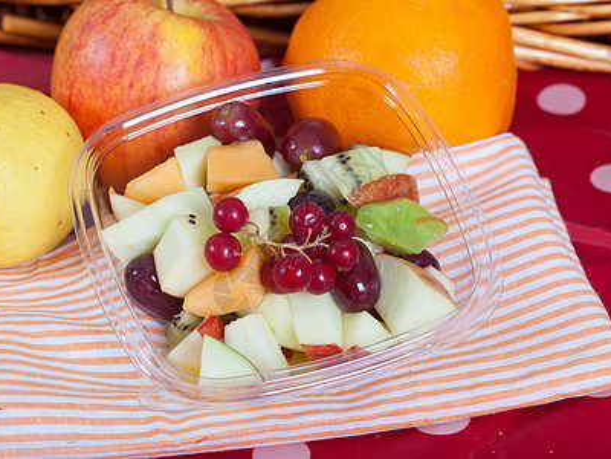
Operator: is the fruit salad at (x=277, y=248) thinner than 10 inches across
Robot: yes
